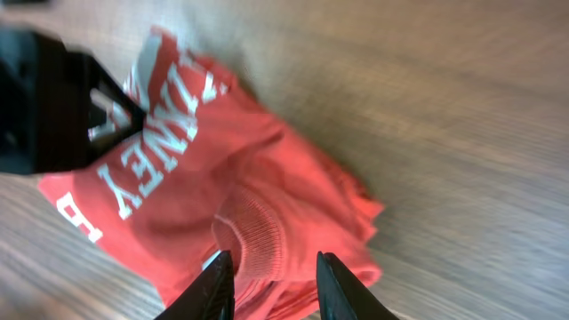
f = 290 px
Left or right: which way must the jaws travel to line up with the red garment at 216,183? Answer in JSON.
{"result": "left"}

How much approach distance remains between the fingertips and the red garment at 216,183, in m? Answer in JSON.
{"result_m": 0.110}

